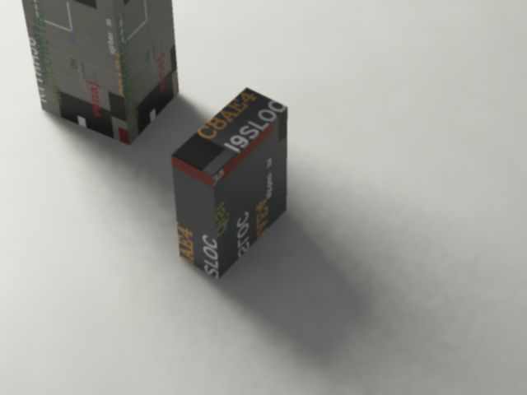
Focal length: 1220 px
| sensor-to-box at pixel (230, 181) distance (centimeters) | 69 |
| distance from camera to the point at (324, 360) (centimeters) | 69 |
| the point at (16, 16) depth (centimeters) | 91 |
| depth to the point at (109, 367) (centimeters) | 69 |
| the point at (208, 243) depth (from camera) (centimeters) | 71 |
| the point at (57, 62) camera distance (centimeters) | 79 |
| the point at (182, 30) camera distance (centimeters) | 90 |
